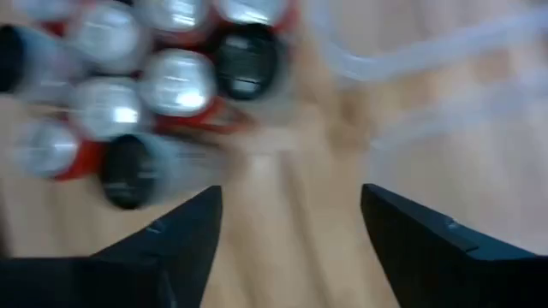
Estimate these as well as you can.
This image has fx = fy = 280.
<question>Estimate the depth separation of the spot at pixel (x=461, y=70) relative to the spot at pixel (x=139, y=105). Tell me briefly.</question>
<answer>Around 80 millimeters deeper.</answer>
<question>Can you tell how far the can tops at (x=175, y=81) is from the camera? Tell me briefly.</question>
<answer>Around 226 millimeters.</answer>
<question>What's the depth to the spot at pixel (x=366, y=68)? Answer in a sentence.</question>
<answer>I'd estimate 326 millimeters.</answer>
